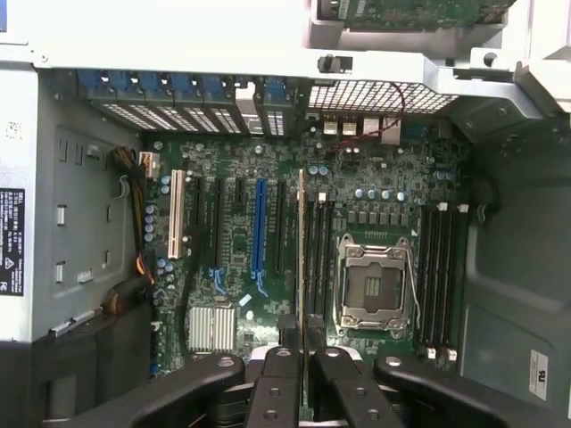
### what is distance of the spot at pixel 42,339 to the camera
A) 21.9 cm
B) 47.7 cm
A

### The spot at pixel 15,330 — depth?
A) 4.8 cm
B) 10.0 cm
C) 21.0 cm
C

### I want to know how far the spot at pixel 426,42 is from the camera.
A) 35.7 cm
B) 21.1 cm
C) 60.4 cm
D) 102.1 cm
A

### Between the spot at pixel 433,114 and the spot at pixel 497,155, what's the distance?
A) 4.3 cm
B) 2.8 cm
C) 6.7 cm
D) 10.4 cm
C

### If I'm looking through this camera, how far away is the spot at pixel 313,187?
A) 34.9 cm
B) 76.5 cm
A

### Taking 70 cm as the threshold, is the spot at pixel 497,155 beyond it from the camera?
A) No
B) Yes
A

